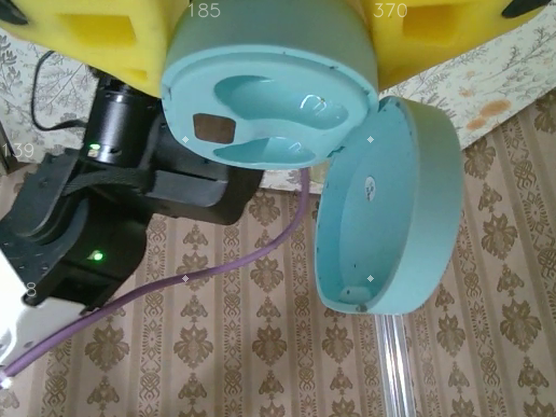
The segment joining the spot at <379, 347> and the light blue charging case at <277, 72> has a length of 860 millimetres.
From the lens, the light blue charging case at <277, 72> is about 62 millimetres away.
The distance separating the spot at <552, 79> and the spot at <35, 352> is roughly 644 millimetres.
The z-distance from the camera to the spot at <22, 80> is 502 millimetres.
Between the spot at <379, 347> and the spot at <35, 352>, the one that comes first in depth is the spot at <35, 352>.
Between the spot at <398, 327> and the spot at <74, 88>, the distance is 710 millimetres.
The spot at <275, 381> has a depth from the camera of 749 millimetres.
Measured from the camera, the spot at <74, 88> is 521 millimetres away.
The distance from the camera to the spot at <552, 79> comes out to 550 millimetres.
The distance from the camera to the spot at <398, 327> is 845 millimetres.
